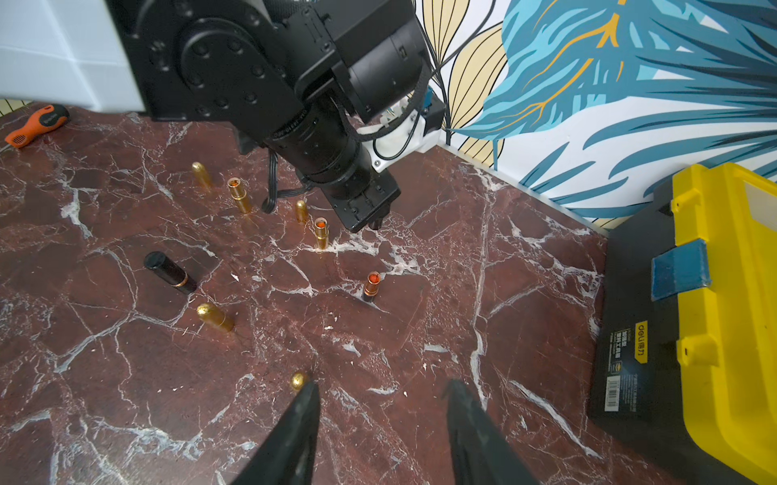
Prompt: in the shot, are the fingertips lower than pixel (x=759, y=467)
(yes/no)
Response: no

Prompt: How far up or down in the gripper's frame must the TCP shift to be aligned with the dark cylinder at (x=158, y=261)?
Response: down: 2.4 inches

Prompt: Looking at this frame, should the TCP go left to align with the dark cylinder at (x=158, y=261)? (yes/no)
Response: yes

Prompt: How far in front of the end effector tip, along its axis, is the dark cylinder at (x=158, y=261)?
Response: 7.3 inches

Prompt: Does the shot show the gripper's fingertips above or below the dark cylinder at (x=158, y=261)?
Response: below

